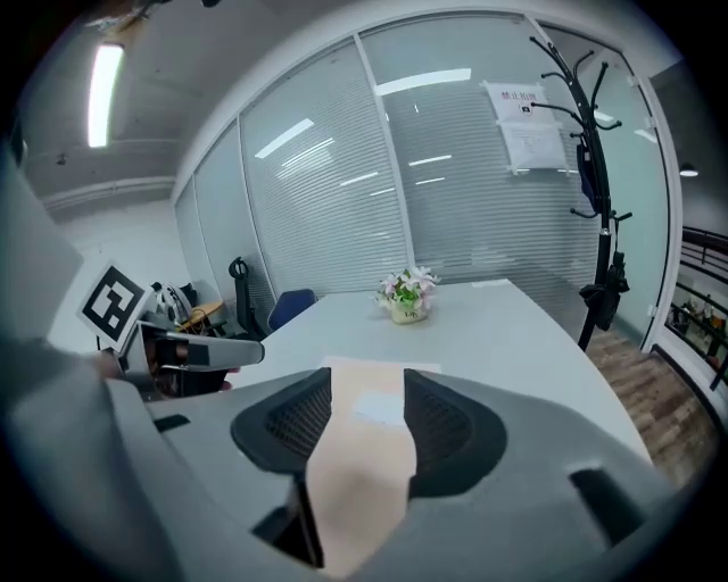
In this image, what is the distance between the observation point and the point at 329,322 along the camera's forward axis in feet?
2.233

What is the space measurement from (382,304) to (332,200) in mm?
654

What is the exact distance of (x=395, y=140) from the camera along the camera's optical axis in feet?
2.185

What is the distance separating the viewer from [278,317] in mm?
1038

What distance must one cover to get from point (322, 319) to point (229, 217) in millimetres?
1366

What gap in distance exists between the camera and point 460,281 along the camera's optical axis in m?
0.783

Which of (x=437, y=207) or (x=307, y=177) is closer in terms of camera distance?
(x=437, y=207)

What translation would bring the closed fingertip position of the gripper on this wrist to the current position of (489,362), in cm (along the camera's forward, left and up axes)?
(19.9, -27.3, -11.1)

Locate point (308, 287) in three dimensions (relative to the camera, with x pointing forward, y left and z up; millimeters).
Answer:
(1130, 389, -6)

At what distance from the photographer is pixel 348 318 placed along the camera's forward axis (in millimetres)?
675

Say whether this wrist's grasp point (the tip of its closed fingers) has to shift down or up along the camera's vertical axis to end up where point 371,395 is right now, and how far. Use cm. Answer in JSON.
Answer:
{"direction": "down", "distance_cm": 11.8}

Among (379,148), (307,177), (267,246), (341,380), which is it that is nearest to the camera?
(341,380)

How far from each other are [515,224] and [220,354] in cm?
99.1

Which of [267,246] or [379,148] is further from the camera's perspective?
[267,246]

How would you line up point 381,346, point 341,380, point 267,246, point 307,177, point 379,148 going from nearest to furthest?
point 341,380 < point 381,346 < point 379,148 < point 307,177 < point 267,246

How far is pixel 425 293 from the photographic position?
44.8 cm

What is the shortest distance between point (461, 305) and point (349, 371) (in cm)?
46.7

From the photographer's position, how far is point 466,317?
488mm

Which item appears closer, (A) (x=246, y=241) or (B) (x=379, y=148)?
(B) (x=379, y=148)

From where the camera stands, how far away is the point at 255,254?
1216 millimetres

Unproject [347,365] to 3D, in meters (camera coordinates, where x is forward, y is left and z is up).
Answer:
(0.320, 0.037, -0.157)

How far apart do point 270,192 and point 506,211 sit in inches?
54.02

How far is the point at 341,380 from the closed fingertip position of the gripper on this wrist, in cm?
21.6

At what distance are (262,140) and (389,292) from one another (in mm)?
1371

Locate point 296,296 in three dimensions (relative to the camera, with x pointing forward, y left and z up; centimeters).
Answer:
(104.3, 44.3, -6.3)

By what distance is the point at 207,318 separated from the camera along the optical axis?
140.2 cm

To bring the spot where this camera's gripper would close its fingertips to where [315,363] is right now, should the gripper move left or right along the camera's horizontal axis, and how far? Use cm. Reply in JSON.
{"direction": "left", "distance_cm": 13.4}
